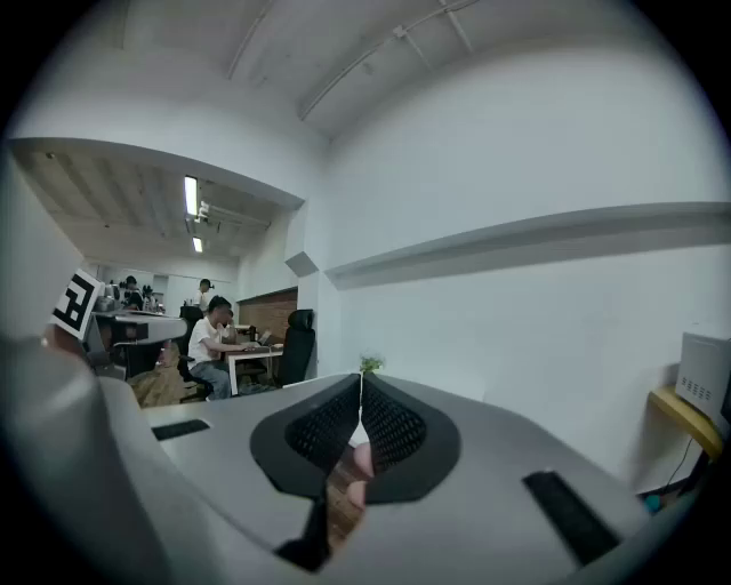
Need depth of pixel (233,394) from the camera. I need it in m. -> Maybe 1.206m.
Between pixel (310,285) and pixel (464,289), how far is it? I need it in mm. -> Somewhere around 1175mm.
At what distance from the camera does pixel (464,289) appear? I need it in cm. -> 79.5cm from the camera.
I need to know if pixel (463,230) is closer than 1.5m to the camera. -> yes
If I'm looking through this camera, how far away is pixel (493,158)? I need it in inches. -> I'd estimate 22.2in.
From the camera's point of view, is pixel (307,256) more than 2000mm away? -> no
